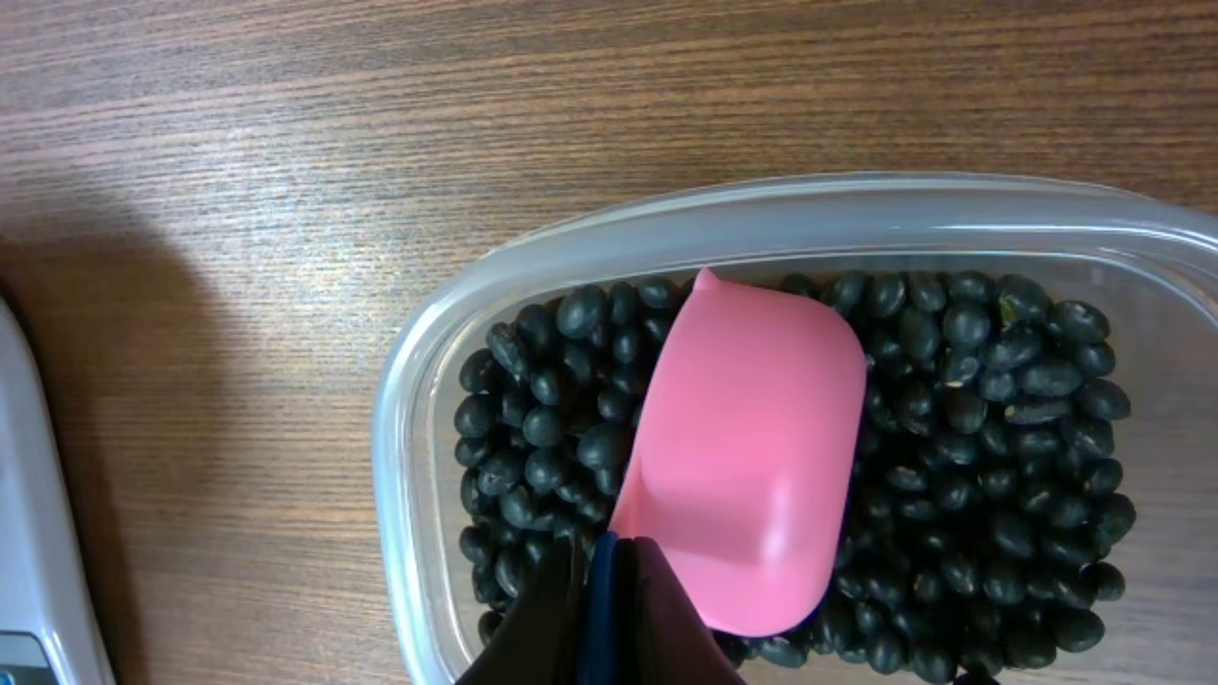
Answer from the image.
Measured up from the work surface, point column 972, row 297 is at 3.8 cm.
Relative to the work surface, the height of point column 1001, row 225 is 7.2 cm.
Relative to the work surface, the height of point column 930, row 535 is 3.7 cm.
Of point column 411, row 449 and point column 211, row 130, point column 411, row 449 is higher.
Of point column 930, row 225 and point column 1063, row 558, point column 1063, row 558 is lower.
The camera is 17.7 cm above the work surface.
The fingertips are 9.1 cm off the work surface.
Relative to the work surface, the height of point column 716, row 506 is 6.3 cm.
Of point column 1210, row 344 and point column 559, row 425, point column 1210, row 344 is lower.
